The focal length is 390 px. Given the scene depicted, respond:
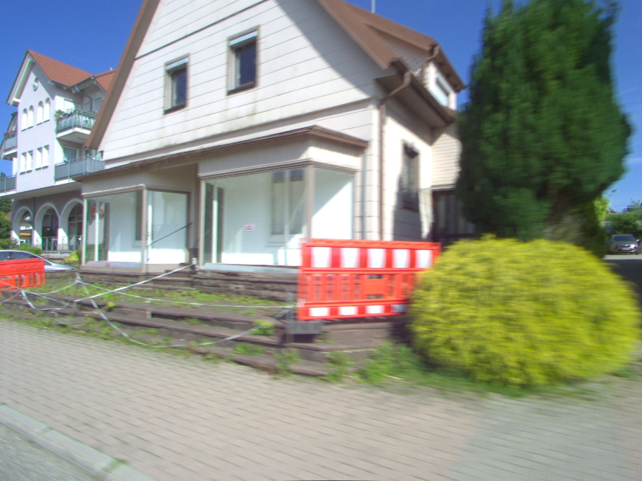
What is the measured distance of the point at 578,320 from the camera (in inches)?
146

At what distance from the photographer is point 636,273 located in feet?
42.4

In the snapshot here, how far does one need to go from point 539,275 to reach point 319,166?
424cm

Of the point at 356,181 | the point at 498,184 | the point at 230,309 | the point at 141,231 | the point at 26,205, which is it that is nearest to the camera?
the point at 498,184

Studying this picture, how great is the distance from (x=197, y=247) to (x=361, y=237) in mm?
4904

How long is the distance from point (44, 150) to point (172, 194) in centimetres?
2150

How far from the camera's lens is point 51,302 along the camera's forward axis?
872 cm

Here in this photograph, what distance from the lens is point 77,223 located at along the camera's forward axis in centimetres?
3077

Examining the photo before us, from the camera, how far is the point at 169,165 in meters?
9.32

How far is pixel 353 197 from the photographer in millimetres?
7651

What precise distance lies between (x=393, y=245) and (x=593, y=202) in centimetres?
350

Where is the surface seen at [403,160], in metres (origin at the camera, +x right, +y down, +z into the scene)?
(1.84, -1.70, 8.71)

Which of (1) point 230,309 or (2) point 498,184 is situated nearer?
(2) point 498,184

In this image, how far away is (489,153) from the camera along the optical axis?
577cm

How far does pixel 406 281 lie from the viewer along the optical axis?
761cm

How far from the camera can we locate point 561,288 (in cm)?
389

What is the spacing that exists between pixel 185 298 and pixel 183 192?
125 inches

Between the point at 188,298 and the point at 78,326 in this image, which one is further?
the point at 188,298

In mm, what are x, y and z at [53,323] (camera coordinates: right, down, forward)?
(-5028, 1507, 7516)

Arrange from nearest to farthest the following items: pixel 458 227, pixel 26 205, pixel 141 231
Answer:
pixel 458 227 < pixel 141 231 < pixel 26 205

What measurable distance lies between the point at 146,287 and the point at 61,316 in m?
1.86

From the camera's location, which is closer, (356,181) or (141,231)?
(356,181)

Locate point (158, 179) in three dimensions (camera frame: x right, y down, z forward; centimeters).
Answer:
(-408, -147, 1002)
